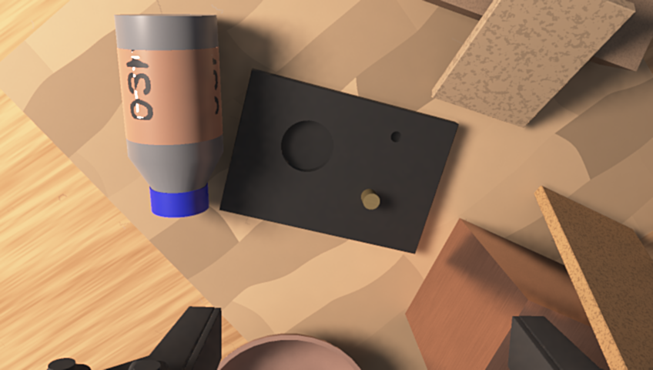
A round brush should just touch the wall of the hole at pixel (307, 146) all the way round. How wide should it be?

2.9 cm.

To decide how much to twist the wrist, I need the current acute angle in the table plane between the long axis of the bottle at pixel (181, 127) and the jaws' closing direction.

89°.

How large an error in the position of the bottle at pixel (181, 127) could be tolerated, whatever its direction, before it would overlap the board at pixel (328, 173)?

0.9 cm.

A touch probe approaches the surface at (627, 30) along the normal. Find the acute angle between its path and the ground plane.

90°.

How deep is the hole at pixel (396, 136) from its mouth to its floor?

0.3 cm.

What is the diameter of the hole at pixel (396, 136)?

0.6 cm.

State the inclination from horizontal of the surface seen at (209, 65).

61°.

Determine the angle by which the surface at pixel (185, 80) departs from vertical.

65°.

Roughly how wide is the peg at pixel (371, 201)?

0.9 cm.

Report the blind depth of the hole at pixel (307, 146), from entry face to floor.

0.6 cm.

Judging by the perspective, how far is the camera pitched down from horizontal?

72°.

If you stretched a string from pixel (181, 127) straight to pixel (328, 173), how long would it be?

9.0 cm.

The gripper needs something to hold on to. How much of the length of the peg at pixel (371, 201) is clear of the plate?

0.9 cm.

